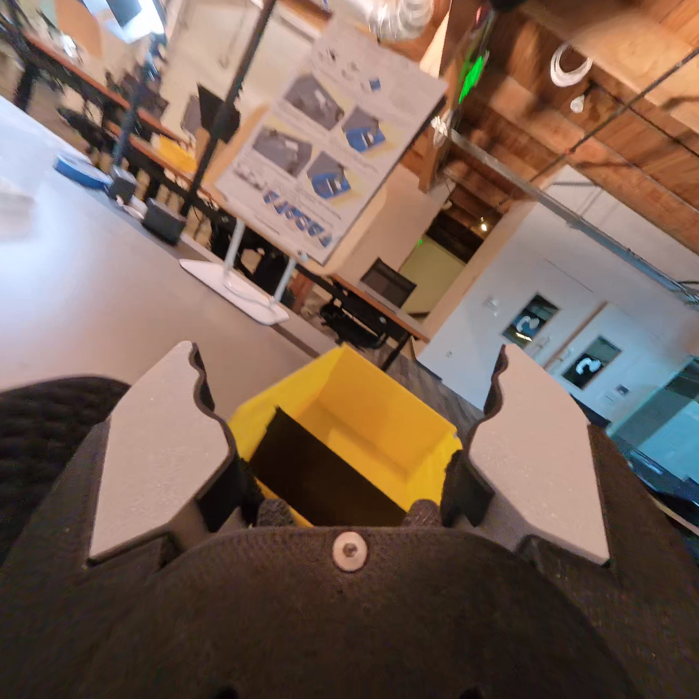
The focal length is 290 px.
The depth of the small black box at (164,223) is 2.2 ft.
Depth-wise, of the white stand at (325,151) and the grey table at (94,283), the nearer is the grey table.
From the viewpoint of this photo, the yellow bin at (378,412) is 1.5 ft away.
Along the camera's viewing axis, the blue tape roll at (79,170) is 2.1 ft out.
The yellow bin at (378,412) and the small black box at (164,223) sit about 2.1 ft from each other.
The distance between the lens and the spot at (81,198) is 1.9 ft.
